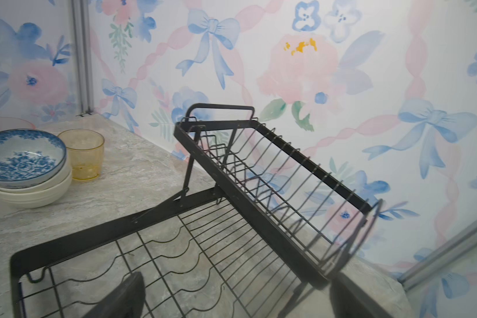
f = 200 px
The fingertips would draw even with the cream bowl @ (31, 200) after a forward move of 22.2 cm.
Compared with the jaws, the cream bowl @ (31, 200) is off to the left.
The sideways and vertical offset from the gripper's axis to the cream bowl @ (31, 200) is 35.2 cm left and 10.4 cm down.
